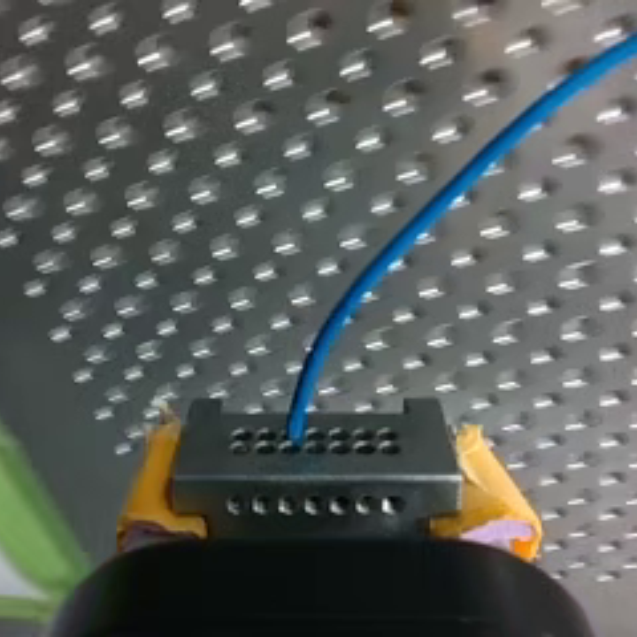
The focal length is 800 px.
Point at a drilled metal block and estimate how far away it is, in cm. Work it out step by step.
Location: (356, 484)
Edges: (176, 467), (457, 467)
Size in pixels = 457 - 176 = 281 px
Real size ≈ 4.0 cm
Depth = focal length · real size / size in pixels = 800 · 4.0 / 281 = 11.4 cm
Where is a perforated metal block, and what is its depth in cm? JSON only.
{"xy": [155, 163], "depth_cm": 22.6}
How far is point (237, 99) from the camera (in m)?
0.210
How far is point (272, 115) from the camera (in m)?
0.211
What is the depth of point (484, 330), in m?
0.248
